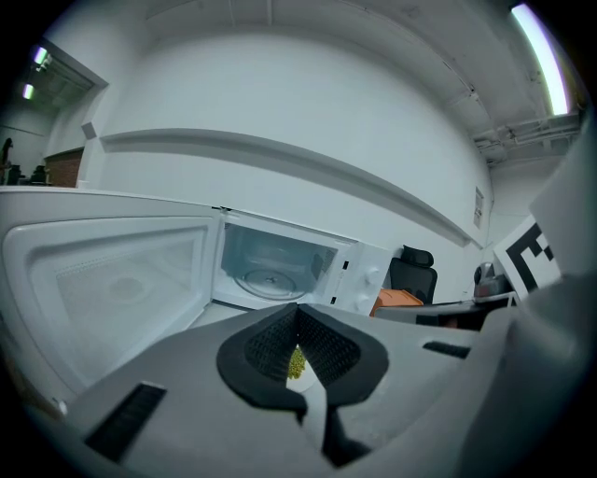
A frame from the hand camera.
Prompt: camera to the spot at pixel <268, 253> longer than camera to the spot at pixel <266, 139>?
Response: No

Prompt: Tell me the distance between the camera and the spot at pixel <190, 128>. Report lengths in cm. Round it. Just the number.
Response: 70

Prompt: Judging by depth only, is the spot at pixel <353, 112> nearer to the viewer than the spot at pixel <280, 255>?
Response: No

Prompt: depth of the spot at pixel <205, 240>
Report lengths in cm. Round it. Just the number.
Response: 25

Prompt: Work out how far the spot at pixel <205, 240> is from the spot at pixel <353, 112>. Report lengths in cm. Round it. Just the number.
Response: 127

Prompt: Report the depth value at the spot at pixel <373, 258>. Report lengths in cm. Round it. Just the number.
Response: 32

